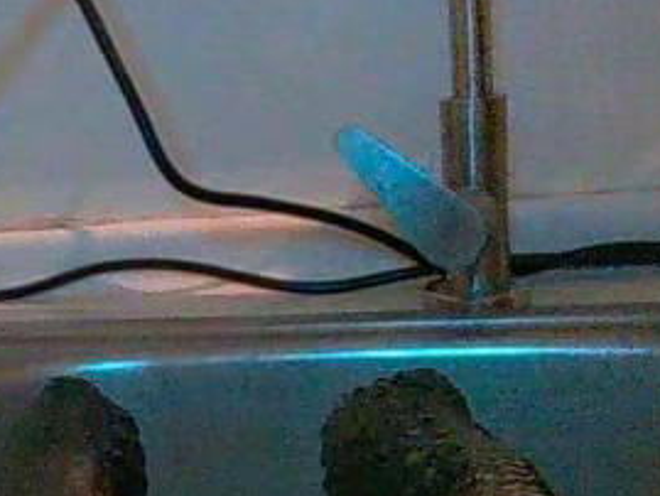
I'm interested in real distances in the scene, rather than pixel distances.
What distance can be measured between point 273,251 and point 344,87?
0.266 feet

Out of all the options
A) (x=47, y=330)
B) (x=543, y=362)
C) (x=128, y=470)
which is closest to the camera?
(x=128, y=470)

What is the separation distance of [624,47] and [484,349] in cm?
14.7

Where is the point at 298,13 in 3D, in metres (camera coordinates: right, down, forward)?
(-0.015, -0.101, 0.443)

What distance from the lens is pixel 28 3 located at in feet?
1.502

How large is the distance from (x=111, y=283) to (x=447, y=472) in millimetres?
423

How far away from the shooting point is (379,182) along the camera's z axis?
389 mm

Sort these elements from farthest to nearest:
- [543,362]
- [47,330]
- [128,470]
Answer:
[47,330] → [543,362] → [128,470]

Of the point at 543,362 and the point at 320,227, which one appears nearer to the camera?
the point at 543,362

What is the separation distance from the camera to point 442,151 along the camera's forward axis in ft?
1.466

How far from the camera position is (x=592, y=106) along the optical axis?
0.448 metres

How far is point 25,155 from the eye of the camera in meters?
0.487

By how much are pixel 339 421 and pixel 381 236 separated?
34.4cm

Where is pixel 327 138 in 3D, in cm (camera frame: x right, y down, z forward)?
(-0.3, -4.8, 45.4)

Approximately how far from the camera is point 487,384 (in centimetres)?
38.3

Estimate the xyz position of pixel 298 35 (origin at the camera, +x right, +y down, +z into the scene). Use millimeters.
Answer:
(-15, -92, 445)

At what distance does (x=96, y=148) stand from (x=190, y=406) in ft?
0.494

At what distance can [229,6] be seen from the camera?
1.466 feet

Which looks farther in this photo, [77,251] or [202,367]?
[77,251]

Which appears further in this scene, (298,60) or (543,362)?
(298,60)

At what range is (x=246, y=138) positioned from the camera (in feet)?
1.511

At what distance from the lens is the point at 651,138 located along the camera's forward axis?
0.450m

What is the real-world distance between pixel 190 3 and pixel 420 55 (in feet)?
0.344
